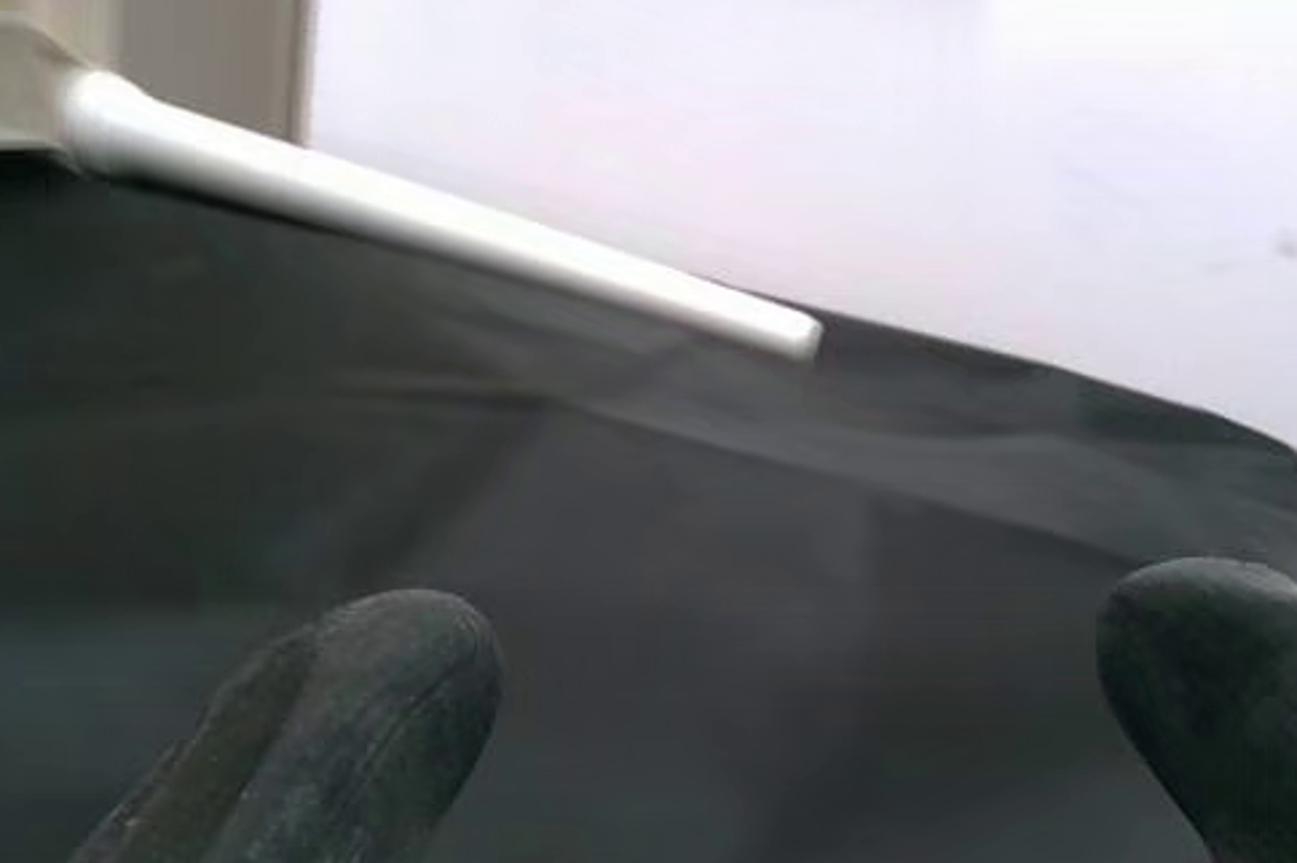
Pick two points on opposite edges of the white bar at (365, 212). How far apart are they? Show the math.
True size ≈ 33.8 cm
Opposite edges: (61, 107), (755, 347)
Size in pixels = √((755 − 61)² + (347 − 107)²) = 734 px
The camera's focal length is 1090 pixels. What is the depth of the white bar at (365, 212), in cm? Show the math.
Distance = focal length × true size ÷ size in pixels = 1090 × 33.8 ÷ 734 = 50.2 cm
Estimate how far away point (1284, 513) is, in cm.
43.9
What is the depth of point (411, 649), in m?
0.084
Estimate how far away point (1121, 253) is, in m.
0.555
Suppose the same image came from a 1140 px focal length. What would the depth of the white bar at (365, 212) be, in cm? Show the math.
Distance = focal length × true size ÷ size in pixels = 1140 × 33.8 ÷ 734 = 52.5 cm
